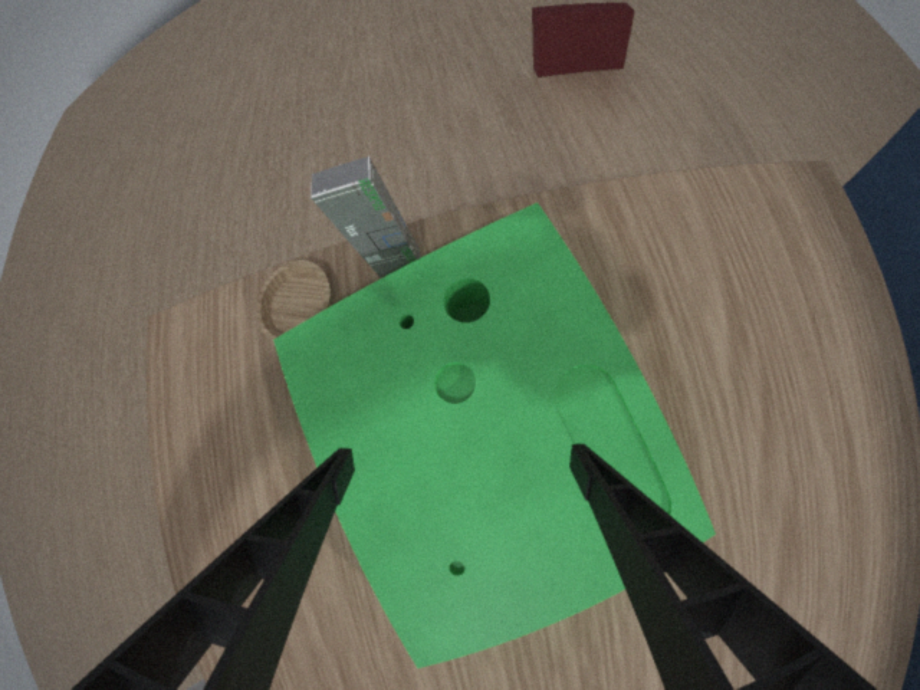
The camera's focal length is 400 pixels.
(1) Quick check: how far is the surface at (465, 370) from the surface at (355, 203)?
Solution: 102 mm
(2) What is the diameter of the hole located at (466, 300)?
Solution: 25 mm
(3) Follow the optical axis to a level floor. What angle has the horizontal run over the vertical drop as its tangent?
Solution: 15 deg
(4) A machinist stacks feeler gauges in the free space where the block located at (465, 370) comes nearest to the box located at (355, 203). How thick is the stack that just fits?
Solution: 20 mm
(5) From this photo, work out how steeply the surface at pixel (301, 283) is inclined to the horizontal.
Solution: 0 deg
